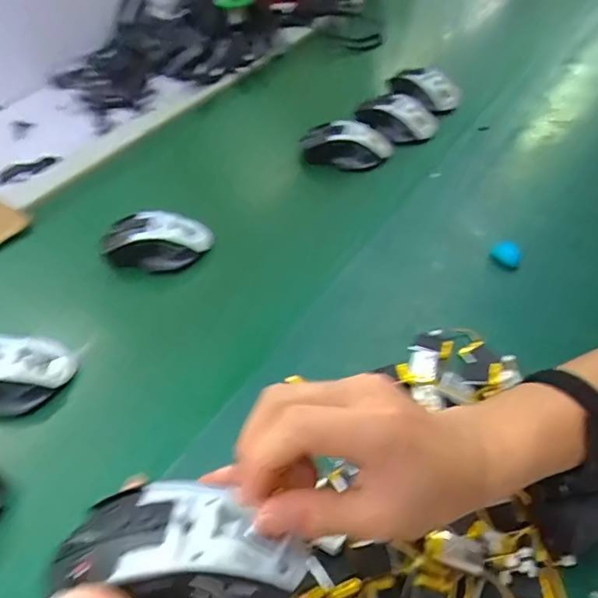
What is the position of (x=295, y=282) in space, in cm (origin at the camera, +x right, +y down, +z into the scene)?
(-0.5, -2.2, 64.9)

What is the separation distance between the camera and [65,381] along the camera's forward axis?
44.4 centimetres

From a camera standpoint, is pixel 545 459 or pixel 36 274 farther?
pixel 36 274

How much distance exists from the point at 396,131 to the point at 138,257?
39.1 centimetres

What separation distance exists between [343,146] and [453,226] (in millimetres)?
178

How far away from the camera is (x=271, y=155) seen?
146.7cm

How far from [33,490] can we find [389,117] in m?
0.604

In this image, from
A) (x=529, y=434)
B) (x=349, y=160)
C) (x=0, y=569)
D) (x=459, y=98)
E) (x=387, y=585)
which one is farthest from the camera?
(x=459, y=98)

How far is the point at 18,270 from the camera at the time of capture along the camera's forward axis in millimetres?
638

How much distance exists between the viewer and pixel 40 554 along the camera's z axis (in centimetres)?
36.6

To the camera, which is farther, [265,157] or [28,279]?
[265,157]

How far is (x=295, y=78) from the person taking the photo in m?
1.165

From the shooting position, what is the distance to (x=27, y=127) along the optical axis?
30.99 inches

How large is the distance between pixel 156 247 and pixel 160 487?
33.9 cm

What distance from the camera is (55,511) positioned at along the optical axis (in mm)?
386

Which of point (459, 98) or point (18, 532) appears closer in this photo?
point (18, 532)

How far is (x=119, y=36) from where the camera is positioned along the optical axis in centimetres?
91.3

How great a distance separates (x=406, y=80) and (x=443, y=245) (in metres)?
0.345

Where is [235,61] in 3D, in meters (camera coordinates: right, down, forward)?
(-0.118, -0.441, 0.921)

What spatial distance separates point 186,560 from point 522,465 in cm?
17.6

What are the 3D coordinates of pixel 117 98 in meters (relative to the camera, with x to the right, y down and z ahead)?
(-0.292, -0.323, 0.798)

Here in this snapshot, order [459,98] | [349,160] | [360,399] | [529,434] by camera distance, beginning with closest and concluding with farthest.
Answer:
[360,399]
[529,434]
[349,160]
[459,98]

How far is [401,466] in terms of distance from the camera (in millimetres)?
215
